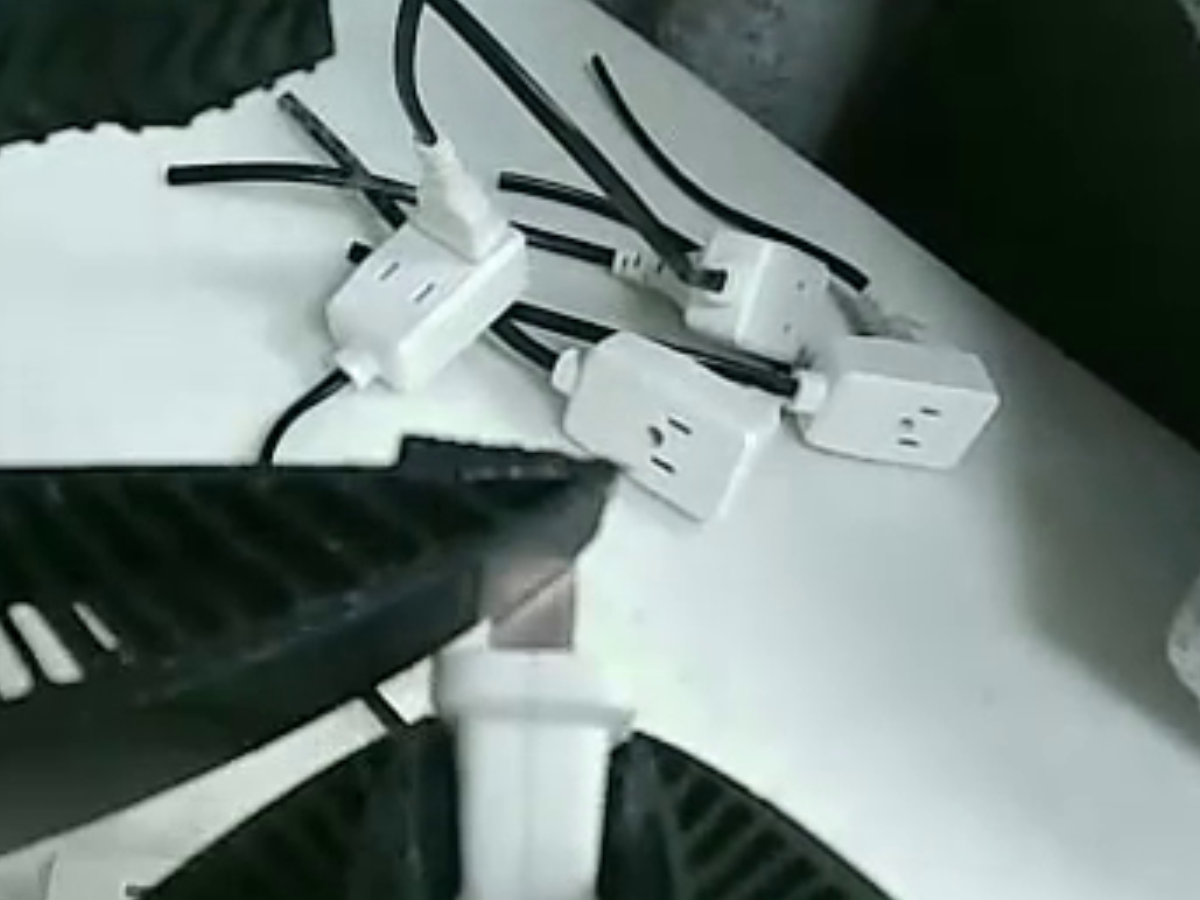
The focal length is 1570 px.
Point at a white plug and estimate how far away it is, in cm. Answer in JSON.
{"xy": [764, 309], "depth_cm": 40.9}
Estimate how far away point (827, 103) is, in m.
0.572
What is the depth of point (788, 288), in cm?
41.7
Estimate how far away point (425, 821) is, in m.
0.124
